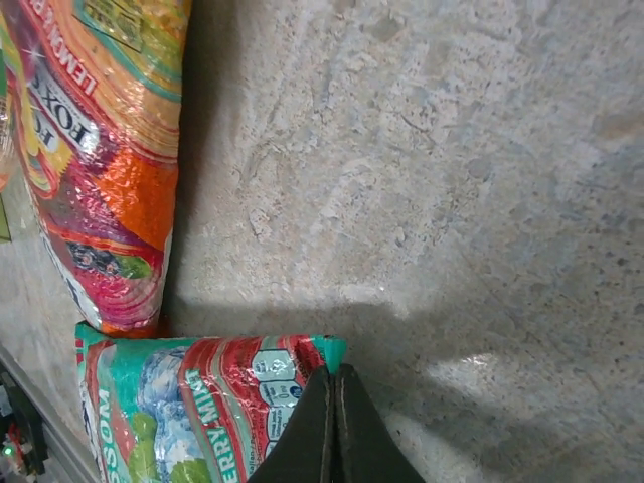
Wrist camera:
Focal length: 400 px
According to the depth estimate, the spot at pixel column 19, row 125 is 13 centimeters from the camera.
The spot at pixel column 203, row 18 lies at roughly 12 centimeters from the camera.
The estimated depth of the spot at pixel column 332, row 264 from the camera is 10 centimeters.
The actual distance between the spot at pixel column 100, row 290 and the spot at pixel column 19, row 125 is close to 6 centimeters.
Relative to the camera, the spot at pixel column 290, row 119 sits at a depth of 10 centimeters.
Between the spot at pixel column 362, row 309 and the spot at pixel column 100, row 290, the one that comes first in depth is the spot at pixel column 362, row 309.
